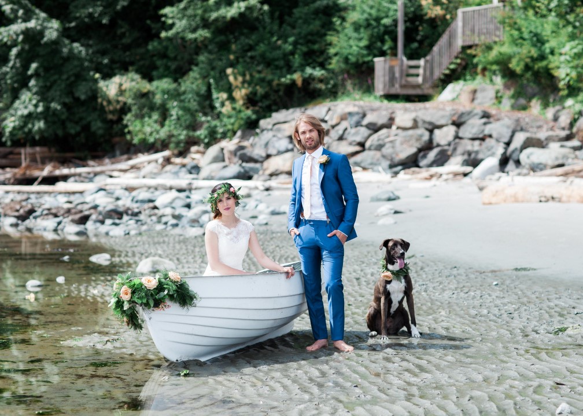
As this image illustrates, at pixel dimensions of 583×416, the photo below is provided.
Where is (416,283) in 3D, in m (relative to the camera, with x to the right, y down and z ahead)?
(1.58, 0.96, 8.47)

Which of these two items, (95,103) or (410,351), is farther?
(95,103)

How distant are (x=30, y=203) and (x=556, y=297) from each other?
63.4ft

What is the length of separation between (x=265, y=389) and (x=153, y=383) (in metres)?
0.93

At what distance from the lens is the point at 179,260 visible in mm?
11219

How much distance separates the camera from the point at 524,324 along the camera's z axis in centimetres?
633

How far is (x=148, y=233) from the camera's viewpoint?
1560 cm

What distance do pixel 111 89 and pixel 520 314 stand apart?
27.1m

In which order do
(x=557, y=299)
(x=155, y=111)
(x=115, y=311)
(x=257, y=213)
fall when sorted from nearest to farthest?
(x=115, y=311) < (x=557, y=299) < (x=257, y=213) < (x=155, y=111)

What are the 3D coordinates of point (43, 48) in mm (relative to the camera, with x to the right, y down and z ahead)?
(-11418, -7324, 30734)

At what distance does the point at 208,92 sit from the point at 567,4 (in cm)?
1573

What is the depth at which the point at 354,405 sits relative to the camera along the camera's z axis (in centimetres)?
434

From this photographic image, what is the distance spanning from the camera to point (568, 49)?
62.8 ft

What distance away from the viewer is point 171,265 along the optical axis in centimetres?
1032

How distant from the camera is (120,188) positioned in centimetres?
2388

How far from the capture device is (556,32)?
20688mm

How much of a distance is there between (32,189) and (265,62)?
11.0 meters

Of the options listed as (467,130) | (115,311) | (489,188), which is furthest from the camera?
(467,130)

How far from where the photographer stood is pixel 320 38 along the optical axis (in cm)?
2941

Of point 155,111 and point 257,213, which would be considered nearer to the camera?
point 257,213

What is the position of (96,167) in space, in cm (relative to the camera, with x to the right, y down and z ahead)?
(-826, -170, 2830)

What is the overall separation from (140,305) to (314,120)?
2118 mm

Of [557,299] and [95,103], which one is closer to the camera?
[557,299]
